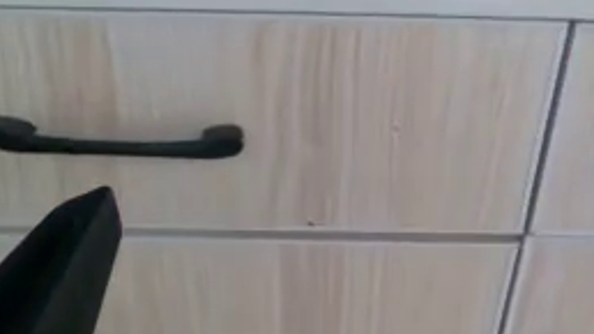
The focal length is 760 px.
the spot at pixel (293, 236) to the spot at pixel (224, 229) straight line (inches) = 1.5
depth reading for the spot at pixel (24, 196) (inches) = 16.3
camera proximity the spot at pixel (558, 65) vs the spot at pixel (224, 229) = spot at pixel (558, 65)
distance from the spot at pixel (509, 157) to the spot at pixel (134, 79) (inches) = 7.5
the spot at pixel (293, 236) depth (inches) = 16.7
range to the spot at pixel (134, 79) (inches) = 14.7
